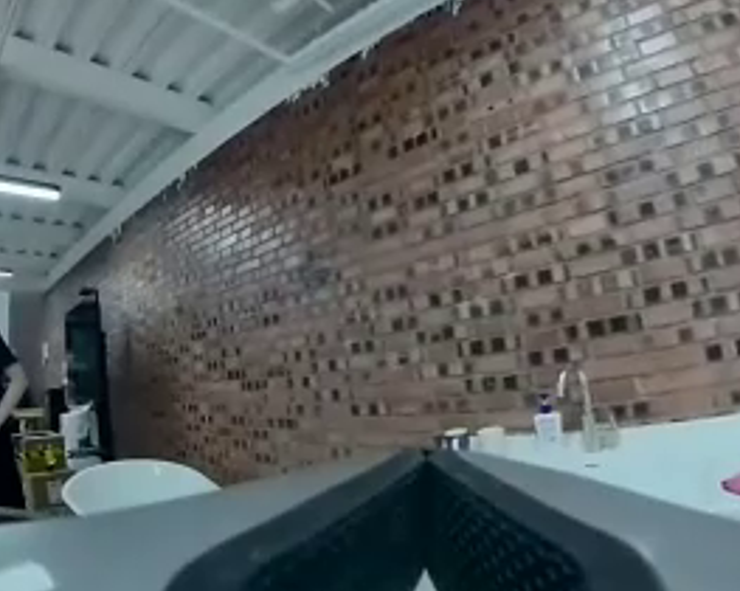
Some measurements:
From the lens, the spot at column 83, row 299 is about 10.2 ft away.
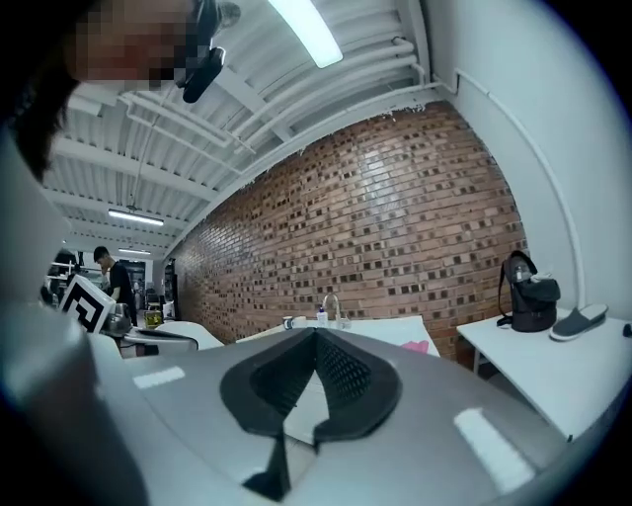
From the lens, the spot at column 195, row 301 is about 7.2 ft away.
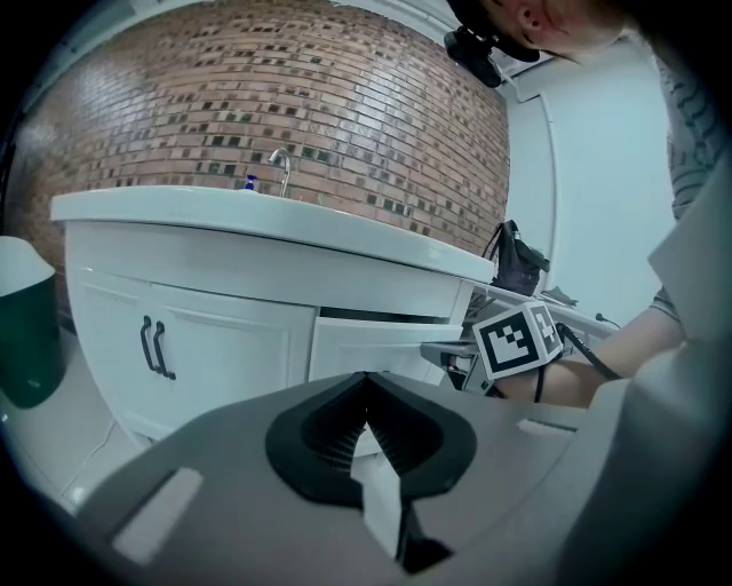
From the lens, the spot at column 406, row 246 is about 0.8 ft away.
